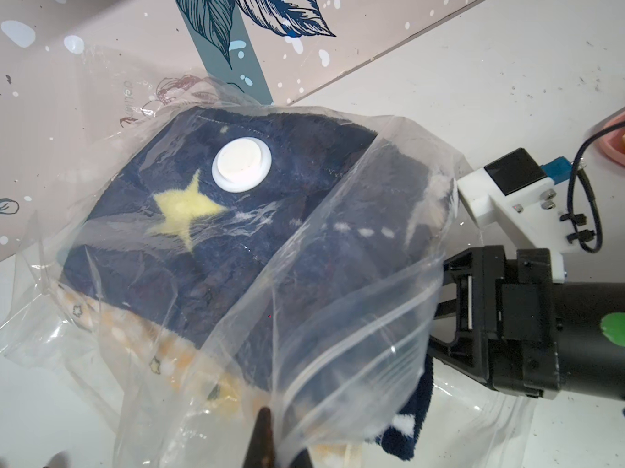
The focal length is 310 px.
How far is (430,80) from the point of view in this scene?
19.98 inches

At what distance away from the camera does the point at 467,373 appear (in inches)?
6.84

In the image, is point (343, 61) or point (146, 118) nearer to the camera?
point (146, 118)

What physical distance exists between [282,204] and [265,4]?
0.398 metres

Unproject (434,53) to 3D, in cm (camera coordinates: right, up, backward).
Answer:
(19.4, 27.4, -54.1)

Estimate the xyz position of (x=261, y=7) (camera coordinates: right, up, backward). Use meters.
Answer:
(-0.082, 0.330, -0.484)

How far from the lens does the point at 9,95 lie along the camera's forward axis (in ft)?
1.284

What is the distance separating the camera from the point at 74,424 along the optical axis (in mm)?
315

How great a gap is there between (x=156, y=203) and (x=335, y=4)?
45.8 cm

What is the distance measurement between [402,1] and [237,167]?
1.671ft

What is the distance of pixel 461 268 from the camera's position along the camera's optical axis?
195 millimetres

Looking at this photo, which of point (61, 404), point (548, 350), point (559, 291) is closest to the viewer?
point (548, 350)

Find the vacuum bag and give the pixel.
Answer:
[335,337]

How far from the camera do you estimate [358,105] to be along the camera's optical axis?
1.674 feet

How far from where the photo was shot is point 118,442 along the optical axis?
0.295 m

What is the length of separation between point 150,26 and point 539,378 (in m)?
0.556

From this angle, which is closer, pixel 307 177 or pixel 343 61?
pixel 307 177

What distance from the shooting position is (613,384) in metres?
0.164
